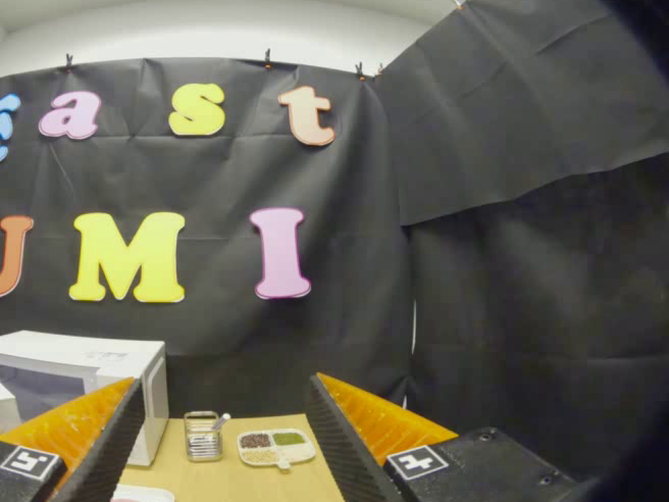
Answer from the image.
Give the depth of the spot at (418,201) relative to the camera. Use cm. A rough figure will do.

104 cm

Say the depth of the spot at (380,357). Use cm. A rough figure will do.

103 cm

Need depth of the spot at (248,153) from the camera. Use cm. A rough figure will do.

96 cm

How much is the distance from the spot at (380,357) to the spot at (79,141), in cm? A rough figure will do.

127 cm

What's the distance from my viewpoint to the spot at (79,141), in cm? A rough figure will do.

74 cm

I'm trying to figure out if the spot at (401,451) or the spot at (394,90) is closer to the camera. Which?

the spot at (401,451)

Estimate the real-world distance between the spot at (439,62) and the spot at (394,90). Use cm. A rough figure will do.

26 cm

